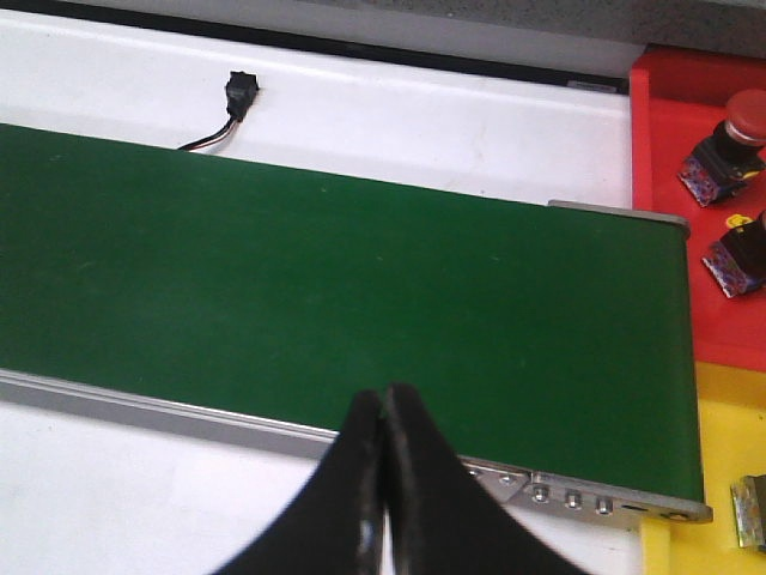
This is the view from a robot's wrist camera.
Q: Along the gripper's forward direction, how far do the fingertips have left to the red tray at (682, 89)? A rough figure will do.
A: about 0.38 m
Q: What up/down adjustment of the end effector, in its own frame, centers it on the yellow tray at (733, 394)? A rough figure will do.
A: 0.11 m down
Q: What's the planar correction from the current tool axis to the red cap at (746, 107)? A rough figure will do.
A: 0.22 m right, then 0.04 m up
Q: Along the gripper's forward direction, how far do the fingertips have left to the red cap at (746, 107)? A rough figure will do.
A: about 0.28 m
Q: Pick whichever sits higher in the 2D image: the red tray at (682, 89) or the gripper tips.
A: the red tray at (682, 89)
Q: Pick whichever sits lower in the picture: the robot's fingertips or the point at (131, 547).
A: the point at (131, 547)
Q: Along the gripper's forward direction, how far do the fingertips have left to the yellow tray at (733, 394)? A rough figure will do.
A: about 0.20 m
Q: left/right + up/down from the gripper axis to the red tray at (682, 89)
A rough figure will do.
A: 0.23 m right, then 0.04 m up
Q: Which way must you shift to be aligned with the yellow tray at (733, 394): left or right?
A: right
